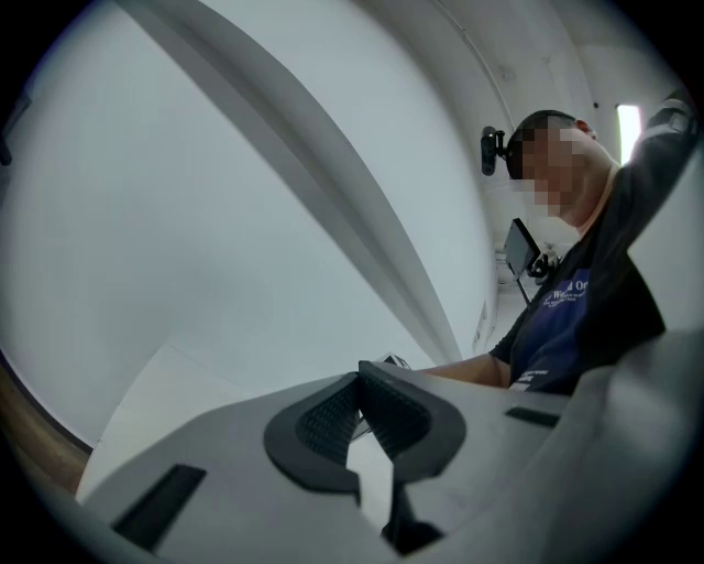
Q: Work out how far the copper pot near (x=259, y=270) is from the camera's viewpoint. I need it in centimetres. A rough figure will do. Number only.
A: Can't see any copper pot.
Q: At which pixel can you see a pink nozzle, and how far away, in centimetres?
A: Not in this picture.
Q: At which pixel can you see a white wall, and how far away, in centimetres?
A: (x=220, y=220), 35 cm
